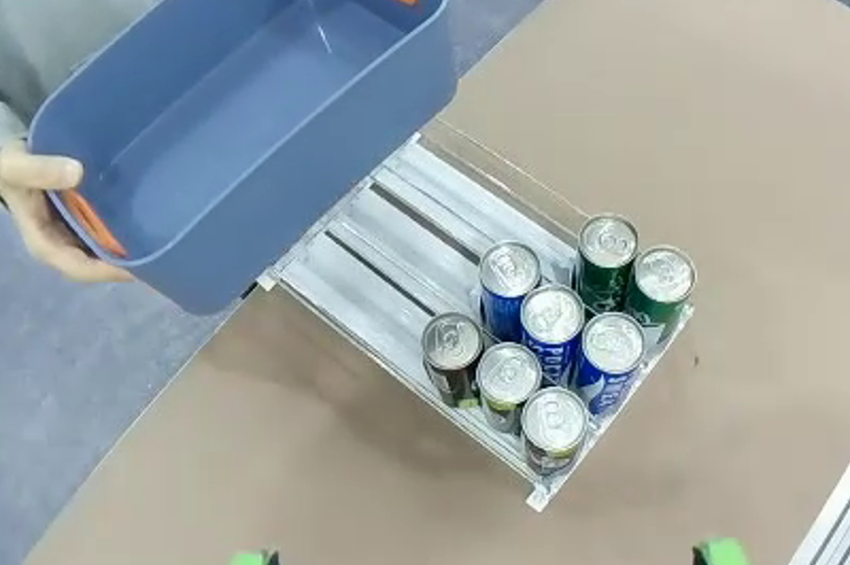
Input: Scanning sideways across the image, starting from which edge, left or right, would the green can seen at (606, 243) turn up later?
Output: Left.
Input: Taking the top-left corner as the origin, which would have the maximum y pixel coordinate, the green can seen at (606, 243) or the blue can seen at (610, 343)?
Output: The blue can.
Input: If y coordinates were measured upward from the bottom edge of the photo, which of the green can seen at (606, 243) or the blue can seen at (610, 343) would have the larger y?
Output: The green can.
